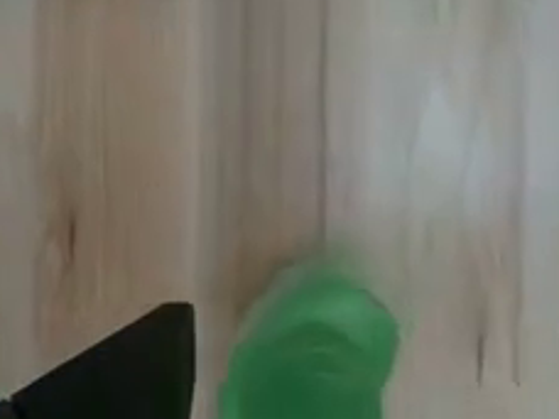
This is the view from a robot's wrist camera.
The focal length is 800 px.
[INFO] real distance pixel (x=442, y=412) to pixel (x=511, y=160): 7.1 cm
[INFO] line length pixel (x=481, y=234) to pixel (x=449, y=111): 3.4 cm
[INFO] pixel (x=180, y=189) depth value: 21.4 cm
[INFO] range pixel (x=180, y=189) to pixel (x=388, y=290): 6.2 cm
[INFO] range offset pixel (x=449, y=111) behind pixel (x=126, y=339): 12.1 cm
